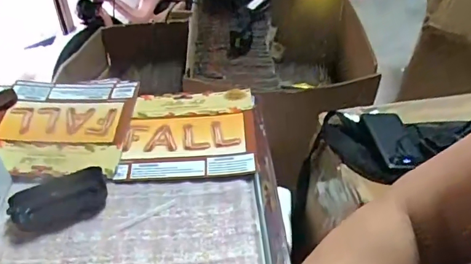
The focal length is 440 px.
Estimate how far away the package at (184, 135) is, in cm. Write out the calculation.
Edge pixels: (112, 177), (255, 170)
Actual span ≈ 19.0 cm
Apparent span = √((255 − 112)² + (177 − 170)²) = 143 px
Distance from the camera = focal length × actual span / apparent span = 440 × 19.0 / 143 = 58.5 cm
